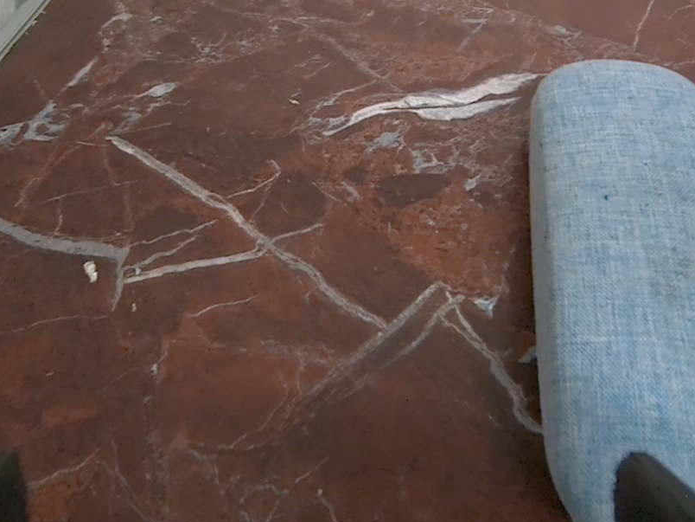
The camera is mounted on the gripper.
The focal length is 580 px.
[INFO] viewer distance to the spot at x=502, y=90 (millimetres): 253
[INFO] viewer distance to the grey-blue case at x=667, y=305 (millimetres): 156
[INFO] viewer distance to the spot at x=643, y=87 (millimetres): 201
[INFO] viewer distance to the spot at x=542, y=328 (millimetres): 166
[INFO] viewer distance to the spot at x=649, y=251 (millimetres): 164
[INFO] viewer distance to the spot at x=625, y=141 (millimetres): 185
